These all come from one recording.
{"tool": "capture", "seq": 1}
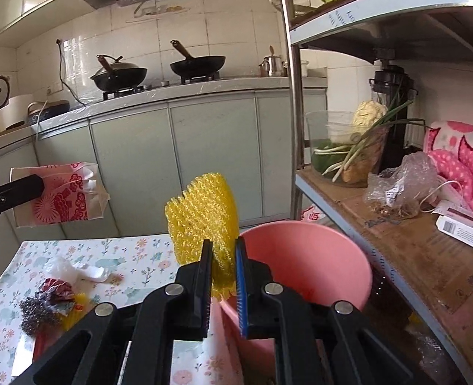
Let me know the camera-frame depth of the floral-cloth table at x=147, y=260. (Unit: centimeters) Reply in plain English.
Around 37.9 centimeters.

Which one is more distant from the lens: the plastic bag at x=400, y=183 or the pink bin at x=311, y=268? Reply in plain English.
My answer is the pink bin.

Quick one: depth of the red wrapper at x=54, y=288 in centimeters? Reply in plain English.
22.9 centimeters or so.

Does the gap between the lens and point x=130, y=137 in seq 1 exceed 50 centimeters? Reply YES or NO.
YES

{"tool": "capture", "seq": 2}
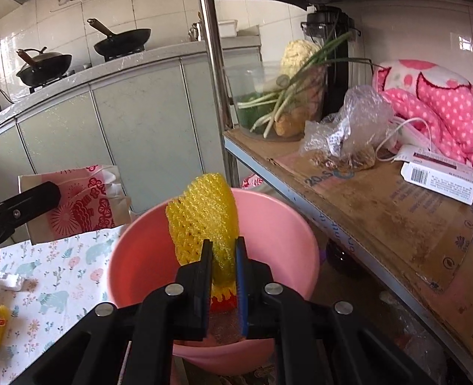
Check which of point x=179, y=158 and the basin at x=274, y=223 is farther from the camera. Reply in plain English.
Point x=179, y=158 is the farther one.

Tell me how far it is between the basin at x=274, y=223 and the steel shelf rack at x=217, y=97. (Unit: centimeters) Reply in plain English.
Estimated: 35.8 centimeters.

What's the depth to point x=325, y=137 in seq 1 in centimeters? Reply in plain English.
Somewhere near 49.0 centimeters.

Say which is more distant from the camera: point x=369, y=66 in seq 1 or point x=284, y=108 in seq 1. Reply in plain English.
Point x=284, y=108 in seq 1.

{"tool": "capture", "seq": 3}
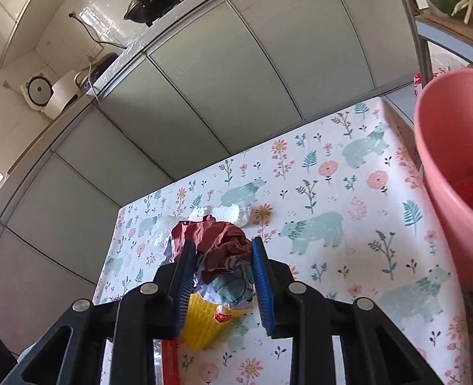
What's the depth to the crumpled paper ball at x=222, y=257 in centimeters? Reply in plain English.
It's roughly 13.1 centimeters from the lens.

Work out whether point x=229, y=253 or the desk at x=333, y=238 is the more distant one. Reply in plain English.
The desk at x=333, y=238 is the more distant one.

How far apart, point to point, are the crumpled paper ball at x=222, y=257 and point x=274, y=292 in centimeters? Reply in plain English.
I get 5.7 centimeters.

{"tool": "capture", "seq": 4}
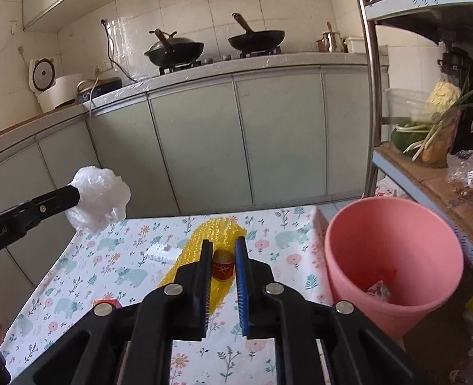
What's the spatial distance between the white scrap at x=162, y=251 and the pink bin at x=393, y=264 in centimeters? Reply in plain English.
Looks like 43.4 centimeters.

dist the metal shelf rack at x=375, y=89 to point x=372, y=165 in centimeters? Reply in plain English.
Roughly 21.5 centimeters.

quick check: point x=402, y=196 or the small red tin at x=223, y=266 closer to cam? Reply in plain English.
That would be the small red tin at x=223, y=266.

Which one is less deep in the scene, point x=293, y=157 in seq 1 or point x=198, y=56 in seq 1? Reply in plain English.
Point x=293, y=157 in seq 1 is nearer.

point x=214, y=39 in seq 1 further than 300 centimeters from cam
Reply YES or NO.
NO

